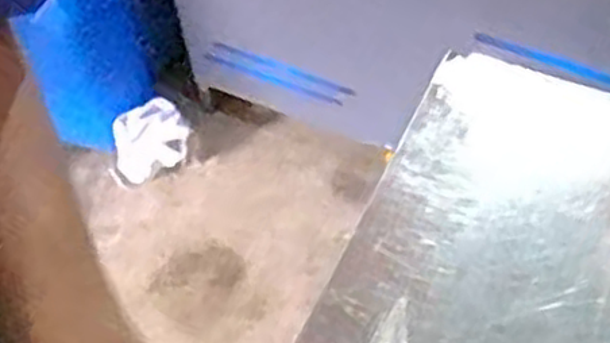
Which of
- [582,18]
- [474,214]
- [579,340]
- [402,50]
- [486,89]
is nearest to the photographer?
[579,340]

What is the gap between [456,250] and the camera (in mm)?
698

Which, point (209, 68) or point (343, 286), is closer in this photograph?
point (343, 286)

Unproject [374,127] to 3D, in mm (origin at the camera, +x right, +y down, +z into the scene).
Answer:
(124, -78, 1595)

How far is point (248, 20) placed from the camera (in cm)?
156.5

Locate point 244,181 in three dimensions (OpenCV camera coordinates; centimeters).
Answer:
(-11.1, 1.8, 170.8)

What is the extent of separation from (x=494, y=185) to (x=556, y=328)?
13.9 centimetres

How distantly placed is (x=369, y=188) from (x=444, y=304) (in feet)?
3.328

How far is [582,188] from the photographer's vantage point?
2.305ft

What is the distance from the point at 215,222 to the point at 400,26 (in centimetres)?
51.1

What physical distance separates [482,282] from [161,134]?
109.3cm

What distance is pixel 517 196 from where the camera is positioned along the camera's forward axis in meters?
0.720

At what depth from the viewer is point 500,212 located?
0.716 meters

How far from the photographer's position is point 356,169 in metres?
1.699

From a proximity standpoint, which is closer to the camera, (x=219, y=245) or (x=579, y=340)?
(x=579, y=340)

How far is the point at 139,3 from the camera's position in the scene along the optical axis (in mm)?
1612

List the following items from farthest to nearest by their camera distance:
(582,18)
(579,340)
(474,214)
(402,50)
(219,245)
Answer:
(219,245) → (402,50) → (582,18) → (474,214) → (579,340)

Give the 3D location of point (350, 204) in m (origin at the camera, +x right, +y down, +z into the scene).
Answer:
(0.085, 0.061, 1.672)

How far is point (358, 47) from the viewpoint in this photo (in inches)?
58.65

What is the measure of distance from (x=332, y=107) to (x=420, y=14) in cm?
30.7

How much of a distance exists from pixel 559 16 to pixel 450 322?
67.7 cm

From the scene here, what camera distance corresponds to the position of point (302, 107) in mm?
1655
